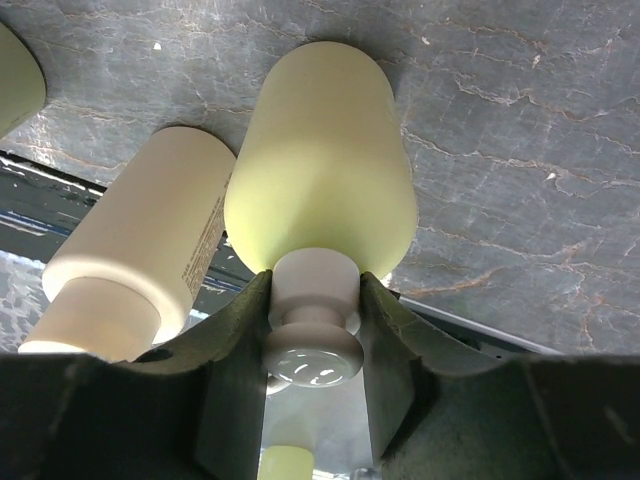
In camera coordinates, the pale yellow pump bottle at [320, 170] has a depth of 14.0 centimeters.
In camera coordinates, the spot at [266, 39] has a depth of 21.1 centimeters.
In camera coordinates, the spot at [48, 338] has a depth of 15.1 centimeters.
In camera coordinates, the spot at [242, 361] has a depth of 8.7 centimeters.
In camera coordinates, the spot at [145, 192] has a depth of 20.2 centimeters.
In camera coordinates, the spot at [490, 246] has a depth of 29.9 centimeters.
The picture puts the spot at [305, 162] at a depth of 14.1 centimeters.
